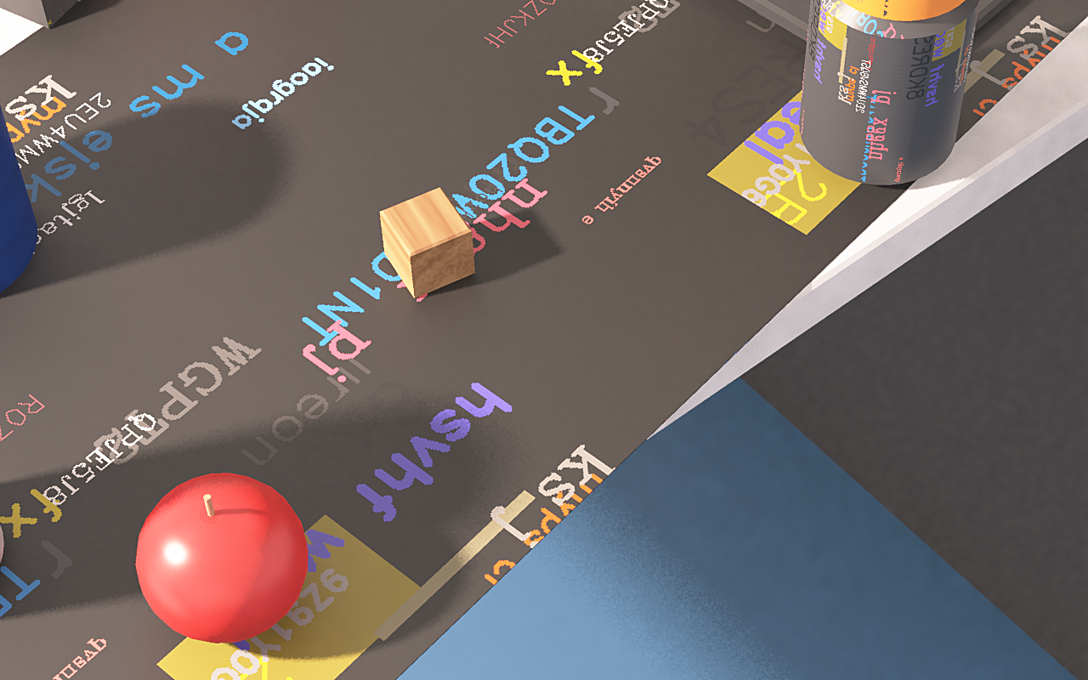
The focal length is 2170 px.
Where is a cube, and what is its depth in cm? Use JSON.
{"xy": [427, 242], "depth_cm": 86.8}
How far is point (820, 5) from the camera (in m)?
0.863
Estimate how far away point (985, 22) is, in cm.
97.7
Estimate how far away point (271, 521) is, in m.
0.759
